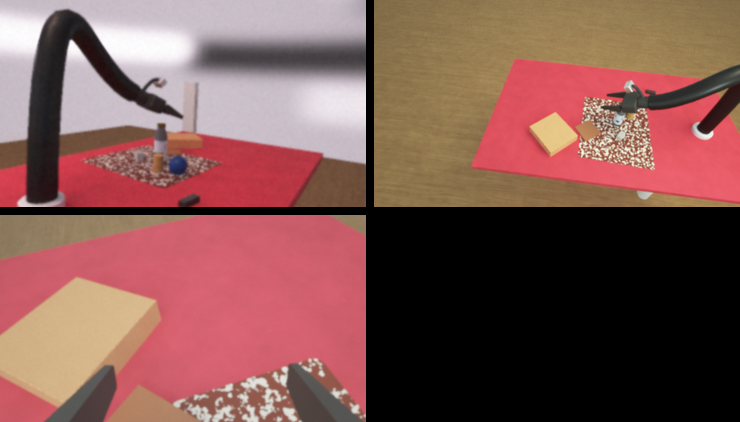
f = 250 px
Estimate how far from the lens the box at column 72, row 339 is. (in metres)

0.323 meters

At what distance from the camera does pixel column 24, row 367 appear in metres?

0.301 meters

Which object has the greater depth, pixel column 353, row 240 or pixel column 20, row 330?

Pixel column 353, row 240

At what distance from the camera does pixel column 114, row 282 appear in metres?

0.470 meters

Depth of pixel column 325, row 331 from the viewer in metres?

0.332 meters

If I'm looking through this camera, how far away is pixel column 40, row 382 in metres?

0.283 meters

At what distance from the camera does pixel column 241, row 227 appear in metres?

0.566 meters

